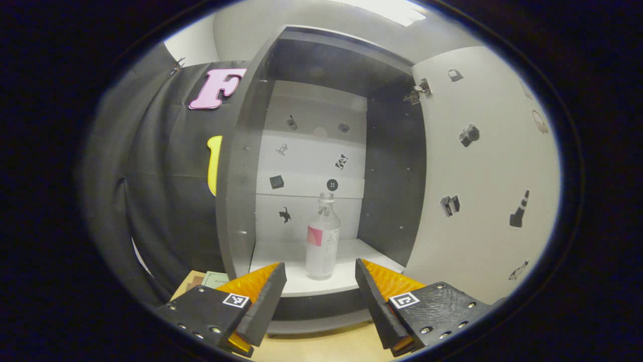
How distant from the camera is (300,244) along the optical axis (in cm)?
46.9

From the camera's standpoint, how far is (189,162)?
1.717 feet

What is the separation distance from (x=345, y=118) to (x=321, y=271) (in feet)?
1.733

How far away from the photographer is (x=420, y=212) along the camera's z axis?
29.4cm

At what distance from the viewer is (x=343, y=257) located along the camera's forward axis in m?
0.409

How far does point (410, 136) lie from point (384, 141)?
0.114 meters

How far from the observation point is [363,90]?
19.28 inches

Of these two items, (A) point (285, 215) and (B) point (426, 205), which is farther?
(A) point (285, 215)

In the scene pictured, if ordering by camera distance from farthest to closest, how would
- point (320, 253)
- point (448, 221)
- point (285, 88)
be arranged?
1. point (285, 88)
2. point (320, 253)
3. point (448, 221)

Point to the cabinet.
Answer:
[236,201]

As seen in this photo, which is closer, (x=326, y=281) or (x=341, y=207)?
(x=326, y=281)

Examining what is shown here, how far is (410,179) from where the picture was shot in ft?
1.110

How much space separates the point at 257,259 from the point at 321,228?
8.73 inches

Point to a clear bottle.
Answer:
(322, 236)

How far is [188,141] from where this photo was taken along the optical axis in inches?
19.99

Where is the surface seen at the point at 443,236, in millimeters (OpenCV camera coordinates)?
(226, 111, 217)

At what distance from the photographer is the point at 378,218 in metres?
0.447

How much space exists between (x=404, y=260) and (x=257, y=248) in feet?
1.305

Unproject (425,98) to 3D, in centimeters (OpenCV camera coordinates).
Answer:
(24.1, -22.1, 26.1)

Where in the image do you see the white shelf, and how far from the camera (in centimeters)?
[311,284], 27.9 centimeters
